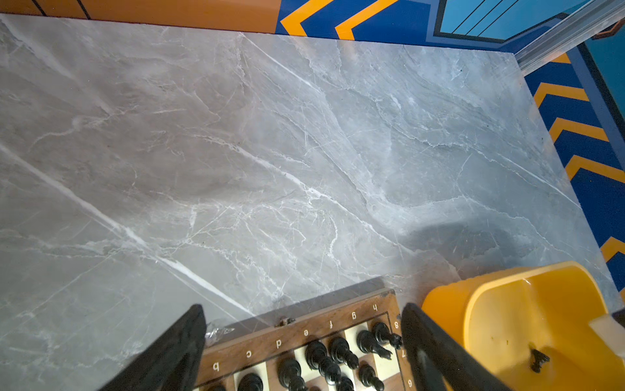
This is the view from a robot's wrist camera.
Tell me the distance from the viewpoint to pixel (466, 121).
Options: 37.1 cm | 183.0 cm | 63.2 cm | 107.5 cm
37.1 cm
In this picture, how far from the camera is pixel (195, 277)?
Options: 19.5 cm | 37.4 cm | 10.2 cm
19.5 cm
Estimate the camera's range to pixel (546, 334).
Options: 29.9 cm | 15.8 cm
29.9 cm
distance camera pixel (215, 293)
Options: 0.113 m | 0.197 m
0.197 m
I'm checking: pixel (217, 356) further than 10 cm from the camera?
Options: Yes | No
Yes
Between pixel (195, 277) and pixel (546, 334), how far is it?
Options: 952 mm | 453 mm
453 mm
